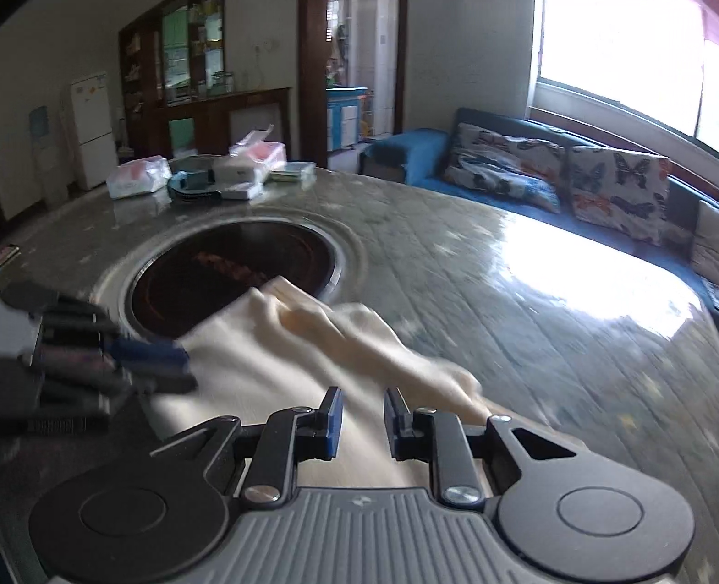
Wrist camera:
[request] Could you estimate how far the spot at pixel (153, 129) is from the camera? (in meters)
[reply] 3.228 m.
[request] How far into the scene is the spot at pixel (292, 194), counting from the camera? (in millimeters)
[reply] 511 mm.
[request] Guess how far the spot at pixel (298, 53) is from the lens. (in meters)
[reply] 2.034 m.
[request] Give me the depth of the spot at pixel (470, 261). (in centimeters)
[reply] 35.9 cm.
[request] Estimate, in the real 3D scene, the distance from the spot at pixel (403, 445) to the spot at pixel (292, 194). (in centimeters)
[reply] 47.9 cm.
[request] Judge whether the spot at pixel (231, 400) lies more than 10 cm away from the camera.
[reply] Yes.
